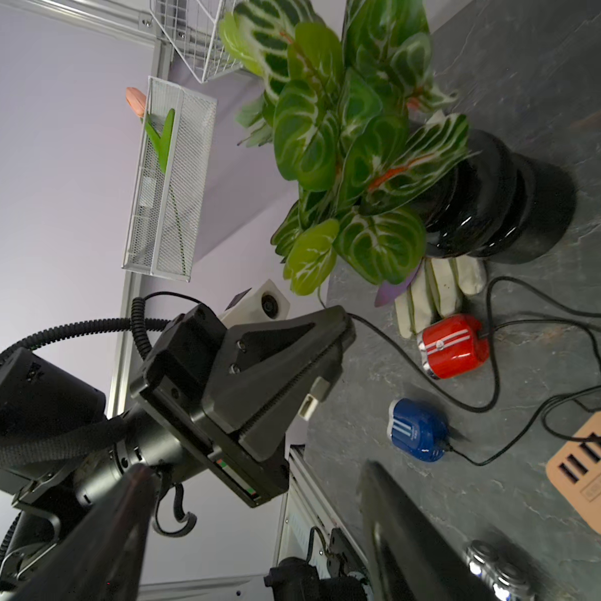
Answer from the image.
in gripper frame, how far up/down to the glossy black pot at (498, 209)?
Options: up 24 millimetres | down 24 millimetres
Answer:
up 24 millimetres
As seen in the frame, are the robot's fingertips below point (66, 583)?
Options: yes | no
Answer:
no
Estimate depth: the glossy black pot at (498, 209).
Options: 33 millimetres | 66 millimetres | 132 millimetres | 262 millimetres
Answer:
262 millimetres
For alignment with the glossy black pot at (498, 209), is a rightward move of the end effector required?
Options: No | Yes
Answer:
Yes
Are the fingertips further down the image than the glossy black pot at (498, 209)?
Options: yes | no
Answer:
yes
